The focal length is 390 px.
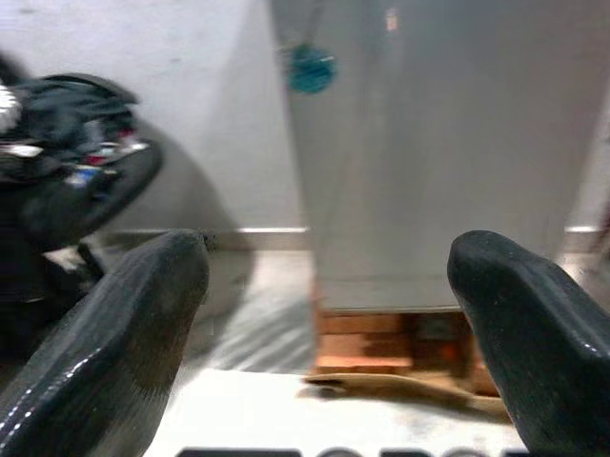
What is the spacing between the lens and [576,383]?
0.060 meters

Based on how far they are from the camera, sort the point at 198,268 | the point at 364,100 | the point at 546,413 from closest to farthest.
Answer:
the point at 546,413
the point at 198,268
the point at 364,100

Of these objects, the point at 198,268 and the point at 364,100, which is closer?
the point at 198,268

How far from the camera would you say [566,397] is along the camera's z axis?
0.203ft

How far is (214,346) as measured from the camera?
106.6 centimetres

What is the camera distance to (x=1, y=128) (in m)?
0.853

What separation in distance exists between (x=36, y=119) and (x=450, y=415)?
1.148m

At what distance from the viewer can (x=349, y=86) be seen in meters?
0.564

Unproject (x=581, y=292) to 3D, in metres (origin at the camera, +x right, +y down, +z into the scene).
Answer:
(0.051, 0.012, 0.070)

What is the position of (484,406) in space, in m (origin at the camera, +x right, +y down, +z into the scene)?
(0.370, 0.367, 0.796)

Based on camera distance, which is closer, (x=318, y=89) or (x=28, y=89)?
(x=318, y=89)

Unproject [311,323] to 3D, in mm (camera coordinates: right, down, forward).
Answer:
(13, 263, 1083)

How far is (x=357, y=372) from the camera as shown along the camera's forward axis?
2.903 feet

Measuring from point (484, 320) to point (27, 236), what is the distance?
37.11 inches

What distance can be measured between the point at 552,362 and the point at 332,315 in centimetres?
87.5

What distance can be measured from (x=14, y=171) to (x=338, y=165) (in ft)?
2.206

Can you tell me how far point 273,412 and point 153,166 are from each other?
0.690 m

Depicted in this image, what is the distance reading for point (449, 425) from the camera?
0.811 m

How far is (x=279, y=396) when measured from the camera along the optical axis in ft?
3.008

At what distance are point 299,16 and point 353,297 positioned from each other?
52.6cm

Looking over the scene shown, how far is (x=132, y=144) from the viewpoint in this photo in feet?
3.375

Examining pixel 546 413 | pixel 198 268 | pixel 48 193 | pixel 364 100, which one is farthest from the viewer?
pixel 48 193

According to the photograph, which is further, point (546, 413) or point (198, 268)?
point (198, 268)
